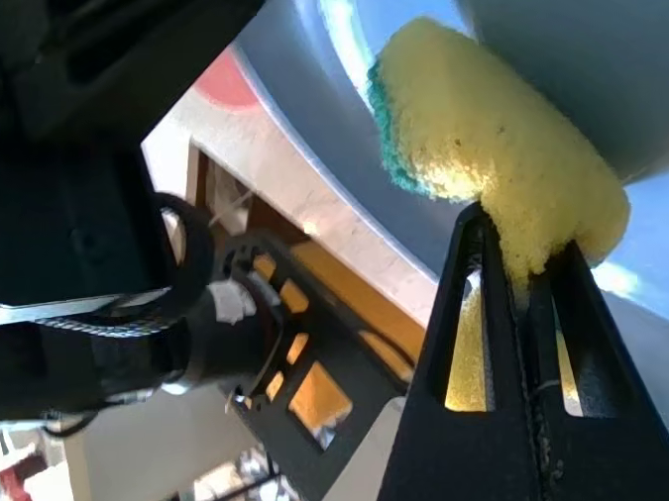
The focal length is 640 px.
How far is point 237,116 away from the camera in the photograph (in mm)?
506

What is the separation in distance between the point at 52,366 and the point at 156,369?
0.232 ft

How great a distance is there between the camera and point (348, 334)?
0.507 meters

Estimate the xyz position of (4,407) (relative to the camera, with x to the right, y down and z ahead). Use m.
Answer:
(-0.190, 0.093, 0.416)

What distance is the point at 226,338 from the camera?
0.516 meters

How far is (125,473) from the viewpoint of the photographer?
5.225 feet

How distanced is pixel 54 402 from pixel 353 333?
0.202 meters

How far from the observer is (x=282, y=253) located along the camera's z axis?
1.814ft

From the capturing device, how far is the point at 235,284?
55.0 cm

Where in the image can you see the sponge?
(488, 128)

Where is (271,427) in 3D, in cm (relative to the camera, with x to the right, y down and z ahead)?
(-5.2, 15.3, 57.1)

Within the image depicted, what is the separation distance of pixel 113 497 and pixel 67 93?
161.0cm

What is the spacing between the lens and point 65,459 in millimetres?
1471

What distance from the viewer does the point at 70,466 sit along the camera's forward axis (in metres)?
1.474

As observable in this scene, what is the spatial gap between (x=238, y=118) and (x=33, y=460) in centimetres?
132.4
